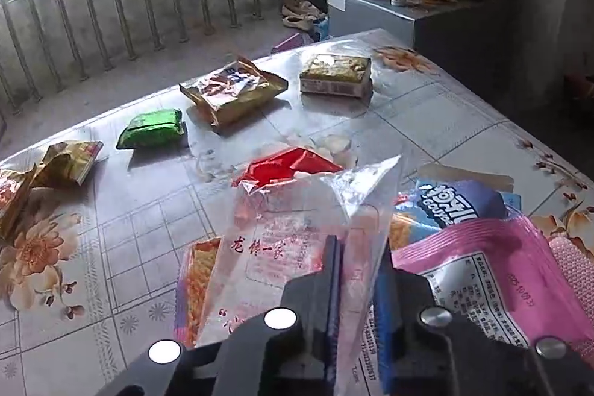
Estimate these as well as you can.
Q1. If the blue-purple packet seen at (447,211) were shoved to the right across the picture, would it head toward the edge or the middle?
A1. The edge.

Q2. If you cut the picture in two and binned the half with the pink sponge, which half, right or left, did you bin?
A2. Right.

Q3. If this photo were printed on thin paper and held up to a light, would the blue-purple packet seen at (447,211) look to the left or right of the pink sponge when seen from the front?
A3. Left.

